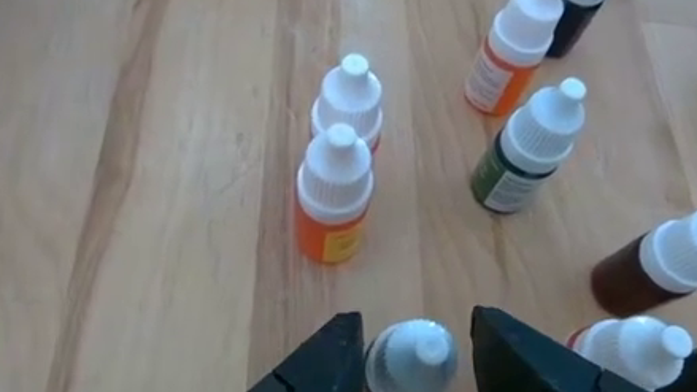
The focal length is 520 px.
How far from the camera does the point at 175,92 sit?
6.66 inches

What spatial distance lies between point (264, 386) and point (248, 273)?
3.00 inches

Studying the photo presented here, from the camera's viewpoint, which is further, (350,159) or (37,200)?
(37,200)

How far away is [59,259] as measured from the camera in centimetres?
14.1

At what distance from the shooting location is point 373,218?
0.510ft

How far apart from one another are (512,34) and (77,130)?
132 mm

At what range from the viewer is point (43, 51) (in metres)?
0.171

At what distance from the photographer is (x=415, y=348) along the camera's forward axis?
96mm

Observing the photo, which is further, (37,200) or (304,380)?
(37,200)

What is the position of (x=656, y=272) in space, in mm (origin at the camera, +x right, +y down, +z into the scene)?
(77, 19, 124)

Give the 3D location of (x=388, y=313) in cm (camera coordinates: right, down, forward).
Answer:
(1.1, 3.3, 14.2)

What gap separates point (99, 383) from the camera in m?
0.127

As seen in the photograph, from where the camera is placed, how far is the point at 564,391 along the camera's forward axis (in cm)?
6.6

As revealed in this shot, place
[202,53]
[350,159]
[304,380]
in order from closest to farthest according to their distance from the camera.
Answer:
1. [304,380]
2. [350,159]
3. [202,53]

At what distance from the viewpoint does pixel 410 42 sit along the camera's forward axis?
0.189m

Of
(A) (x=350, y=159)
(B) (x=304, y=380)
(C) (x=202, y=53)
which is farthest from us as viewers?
(C) (x=202, y=53)

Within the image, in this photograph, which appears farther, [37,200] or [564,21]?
[564,21]

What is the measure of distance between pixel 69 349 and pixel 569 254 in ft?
0.472

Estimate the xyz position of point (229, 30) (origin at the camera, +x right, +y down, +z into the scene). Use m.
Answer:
(-0.041, -0.057, 0.183)

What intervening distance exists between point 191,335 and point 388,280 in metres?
0.056

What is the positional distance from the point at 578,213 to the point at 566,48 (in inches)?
2.55

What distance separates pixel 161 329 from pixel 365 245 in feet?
0.199

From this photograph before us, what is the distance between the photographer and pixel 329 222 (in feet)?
0.408
